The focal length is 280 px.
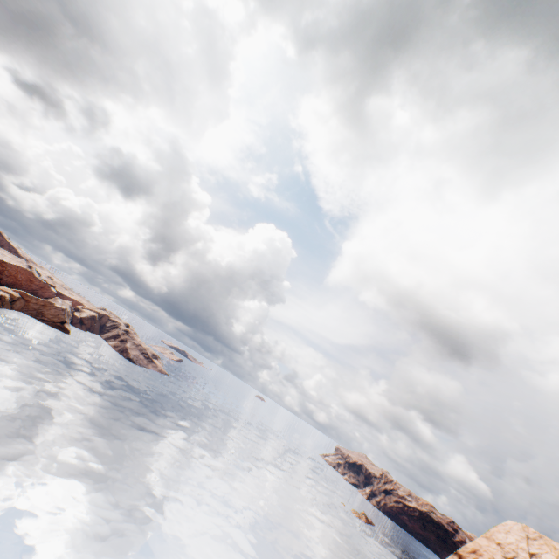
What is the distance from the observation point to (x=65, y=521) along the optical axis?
101ft

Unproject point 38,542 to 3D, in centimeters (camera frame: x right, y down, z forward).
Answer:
(-2320, 2539, 2695)

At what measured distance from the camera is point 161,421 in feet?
250

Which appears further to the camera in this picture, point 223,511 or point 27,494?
point 223,511

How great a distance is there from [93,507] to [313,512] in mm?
66653

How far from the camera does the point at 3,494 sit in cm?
2950

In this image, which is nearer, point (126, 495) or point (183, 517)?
point (126, 495)

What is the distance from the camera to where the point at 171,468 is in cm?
5550

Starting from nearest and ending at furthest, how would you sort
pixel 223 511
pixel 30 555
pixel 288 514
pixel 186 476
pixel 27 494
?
1. pixel 30 555
2. pixel 27 494
3. pixel 223 511
4. pixel 186 476
5. pixel 288 514

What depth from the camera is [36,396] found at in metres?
51.3

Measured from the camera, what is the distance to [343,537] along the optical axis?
7462 cm

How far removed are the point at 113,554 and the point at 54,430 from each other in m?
23.9

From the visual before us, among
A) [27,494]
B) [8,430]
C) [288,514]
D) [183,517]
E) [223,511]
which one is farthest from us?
[288,514]

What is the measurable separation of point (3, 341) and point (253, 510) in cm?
6879

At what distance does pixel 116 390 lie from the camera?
7831 cm

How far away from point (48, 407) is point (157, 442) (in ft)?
76.6

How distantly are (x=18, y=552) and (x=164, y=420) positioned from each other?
56.1m

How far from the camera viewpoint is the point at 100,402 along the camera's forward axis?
213 feet

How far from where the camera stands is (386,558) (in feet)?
259

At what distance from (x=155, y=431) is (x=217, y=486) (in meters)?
19.8

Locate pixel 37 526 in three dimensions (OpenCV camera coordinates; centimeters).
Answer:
(-2460, 2513, 2847)

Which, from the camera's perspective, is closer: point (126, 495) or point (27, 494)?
point (27, 494)

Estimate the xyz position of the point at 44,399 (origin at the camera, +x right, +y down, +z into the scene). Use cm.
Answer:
(-4361, 2225, 5178)
